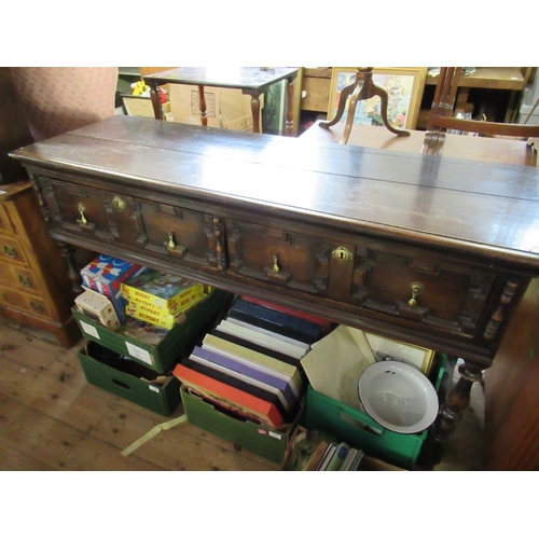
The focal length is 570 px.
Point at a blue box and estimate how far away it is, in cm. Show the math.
Location: (110, 279)
Endpoints: (96, 259), (124, 321)
Span in the image = sqrt((124 - 96)**2 + (321 - 259)**2) = 68 px
Physical span ~ 23.1 cm
Depth = focal length * physical span / span in the image = 570 * 23.1 / 68 = 193.6 cm
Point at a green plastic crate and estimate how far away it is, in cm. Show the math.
Location: (167, 344)
Endpoints: (85, 336), (230, 300)
Span in the image = sqrt((230 - 85)**2 + (336 - 300)**2) = 149 px
Physical span ~ 50.0 cm
Depth = focal length * physical span / span in the image = 570 * 50.0 / 149 = 191.3 cm
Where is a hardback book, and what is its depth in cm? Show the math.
Location: (229, 395)
Endpoints: (175, 368), (284, 422)
Span in the image = sqrt((284 - 175)**2 + (422 - 368)**2) = 122 px
Physical span ~ 36.1 cm
Depth = focal length * physical span / span in the image = 570 * 36.1 / 122 = 168.7 cm
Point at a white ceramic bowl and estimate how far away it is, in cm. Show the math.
Location: (398, 397)
Endpoints: (362, 373), (433, 420)
Span in the image = sqrt((433 - 362)**2 + (420 - 373)**2) = 85 px
Physical span ~ 25.8 cm
Depth = focal length * physical span / span in the image = 570 * 25.8 / 85 = 173.0 cm
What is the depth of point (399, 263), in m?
1.344
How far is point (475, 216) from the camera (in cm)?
133.4
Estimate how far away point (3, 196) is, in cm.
178.0
